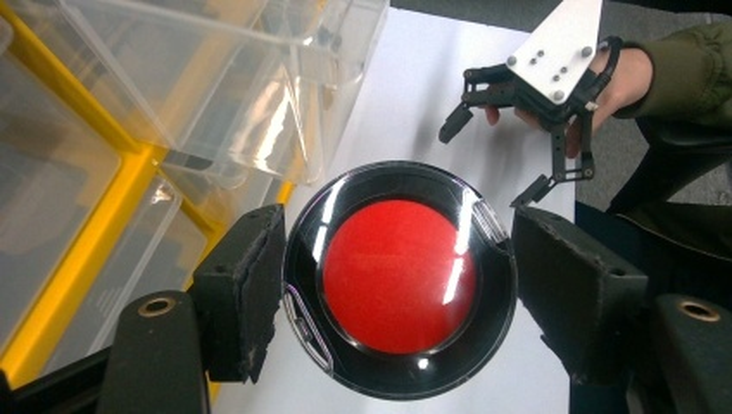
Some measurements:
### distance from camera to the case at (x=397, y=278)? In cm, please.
Maybe 8.5 centimetres.

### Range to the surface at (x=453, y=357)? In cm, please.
Depth: 8.2 centimetres.

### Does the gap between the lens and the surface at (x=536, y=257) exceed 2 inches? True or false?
true

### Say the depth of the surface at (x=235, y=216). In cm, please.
About 23.4 centimetres.

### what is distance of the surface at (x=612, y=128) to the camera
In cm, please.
Roughly 123.1 centimetres.

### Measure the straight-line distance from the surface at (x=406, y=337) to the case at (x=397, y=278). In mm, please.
Close to 13 millimetres.

